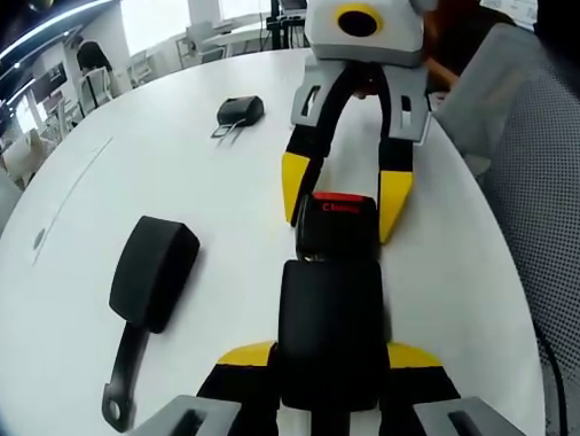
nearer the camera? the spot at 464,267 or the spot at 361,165 the spot at 464,267
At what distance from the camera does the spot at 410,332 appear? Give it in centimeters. about 11.4 centimeters
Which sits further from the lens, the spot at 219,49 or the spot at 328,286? the spot at 219,49
